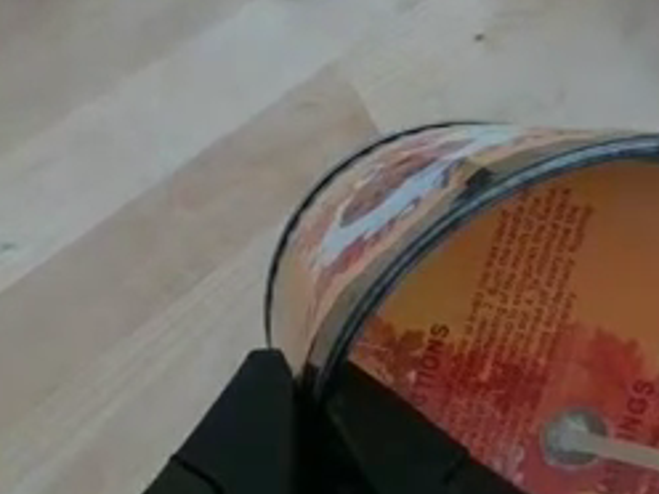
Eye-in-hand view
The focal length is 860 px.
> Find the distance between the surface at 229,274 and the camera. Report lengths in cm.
39.9cm
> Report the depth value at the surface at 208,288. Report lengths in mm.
393mm
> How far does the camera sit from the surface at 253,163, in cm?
41.2cm
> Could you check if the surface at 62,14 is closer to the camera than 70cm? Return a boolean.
true
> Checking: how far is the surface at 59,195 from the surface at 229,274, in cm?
8.8cm
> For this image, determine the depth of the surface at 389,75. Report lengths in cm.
46.2cm
